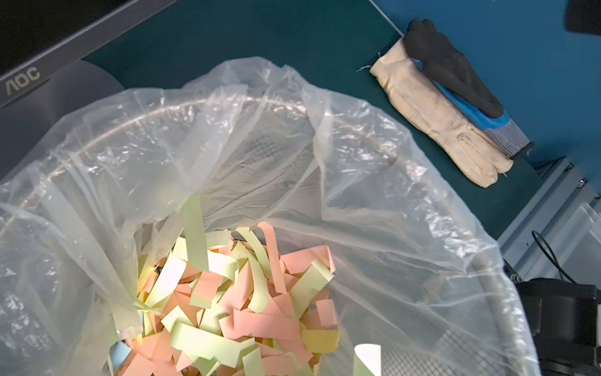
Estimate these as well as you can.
Input: From this vantage point, how far off is the spot at 376,217?
Output: Seen from the camera, the spot at 376,217 lies at a depth of 0.183 meters.
Input: Please report the distance between the lens and the spot at 549,56.
Output: The distance from the camera to the spot at 549,56 is 0.539 meters.
Input: How far back from the lens is the spot at 222,131?
Output: From where the picture was taken, the spot at 222,131 is about 0.141 meters away.
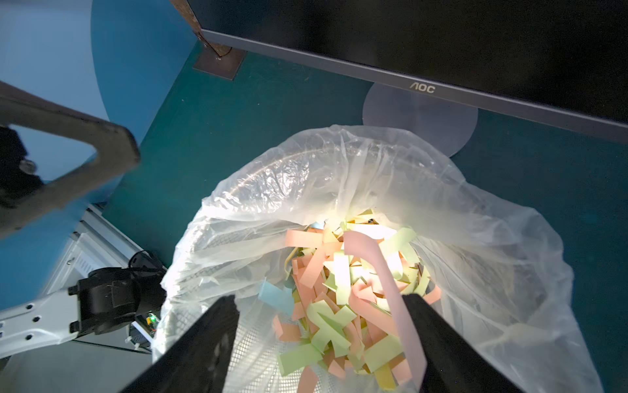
Input: From this vantage point, how far off is the spot at 207,182?
Output: Seen from the camera, the spot at 207,182 lies at a depth of 0.500 meters.
Input: Please report the distance between the lens and the spot at 288,34.
Output: The distance from the camera to the spot at 288,34 is 0.252 meters.
Input: How far back from the lens is the spot at 280,80?
Output: From where the picture was taken, the spot at 280,80 is about 0.518 meters away.
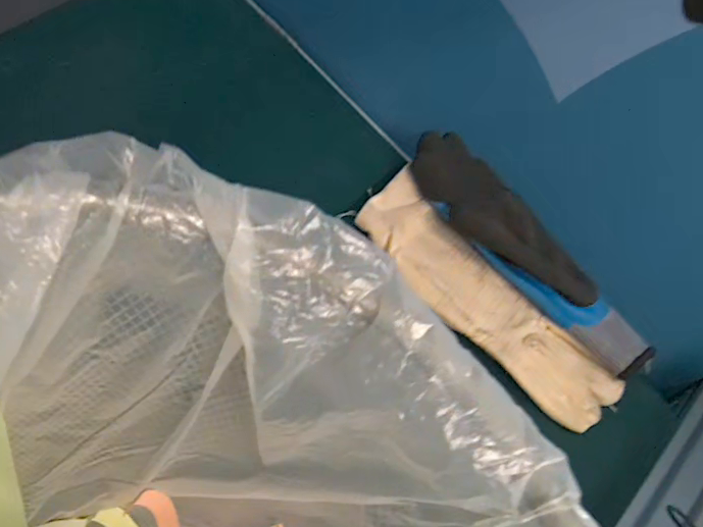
Input: From this vantage point, how far off is the spot at 89,180?
Output: Seen from the camera, the spot at 89,180 lies at a depth of 0.161 meters.
Input: Please report the distance between the lens and the spot at 644,434.
Output: The distance from the camera to the spot at 644,434 is 0.591 meters.
Input: How far back from the lens is the spot at 678,40?
Output: From where the picture was taken, the spot at 678,40 is about 0.578 meters away.
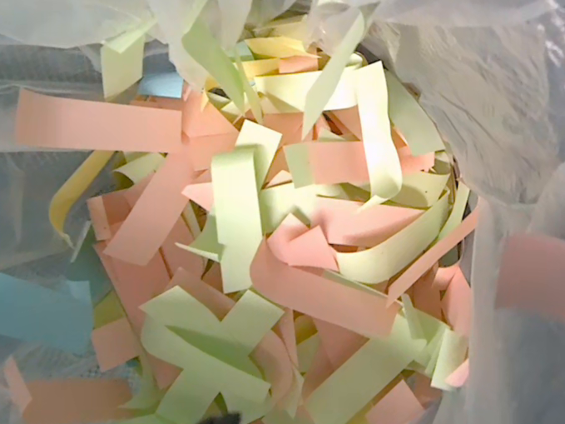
Input: From this vantage point, how far off is the spot at 371,103?
Output: Seen from the camera, the spot at 371,103 lies at a depth of 0.266 meters.
Input: Please report the distance between the lens and the spot at 144,292.
Output: The distance from the camera to the spot at 144,292 is 0.297 meters.
Input: How far back from the lens is the spot at 98,207?
Output: From where the picture was taken, the spot at 98,207 is about 0.316 meters away.
